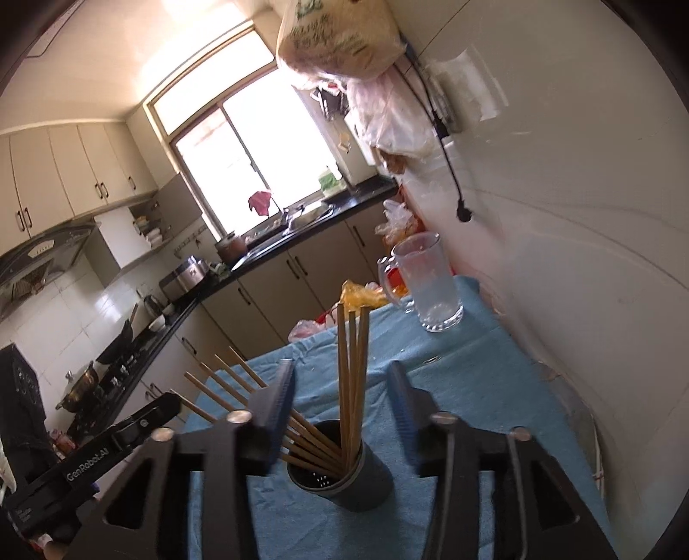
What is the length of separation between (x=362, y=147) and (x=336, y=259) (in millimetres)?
760

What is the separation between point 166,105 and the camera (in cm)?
145.6

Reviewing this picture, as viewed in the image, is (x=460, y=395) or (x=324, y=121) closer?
(x=460, y=395)

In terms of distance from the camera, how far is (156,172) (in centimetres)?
164.3

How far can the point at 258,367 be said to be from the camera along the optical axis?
23.54 inches

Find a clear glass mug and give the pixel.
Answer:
[428,286]

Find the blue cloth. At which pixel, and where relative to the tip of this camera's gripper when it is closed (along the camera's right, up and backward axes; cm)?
(464, 387), offset (16.5, -8.2, -18.0)

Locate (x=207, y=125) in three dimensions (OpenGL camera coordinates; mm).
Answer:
(-1073, 1405, -1613)

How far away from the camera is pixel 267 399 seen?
0.296 feet

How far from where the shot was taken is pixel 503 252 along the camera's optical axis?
472 millimetres

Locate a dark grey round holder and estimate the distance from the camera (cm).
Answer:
(346, 481), 18.9 cm

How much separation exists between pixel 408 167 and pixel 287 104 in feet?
4.395

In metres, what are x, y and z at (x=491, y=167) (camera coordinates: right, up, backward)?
(0.259, 0.223, -0.359)

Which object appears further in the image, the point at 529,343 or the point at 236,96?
the point at 236,96

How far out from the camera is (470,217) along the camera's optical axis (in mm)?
546

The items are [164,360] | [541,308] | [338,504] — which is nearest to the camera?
[338,504]

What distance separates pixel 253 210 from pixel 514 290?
1643mm

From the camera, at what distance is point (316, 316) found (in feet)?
5.423

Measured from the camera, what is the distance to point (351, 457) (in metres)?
0.211

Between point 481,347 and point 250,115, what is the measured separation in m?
2.133
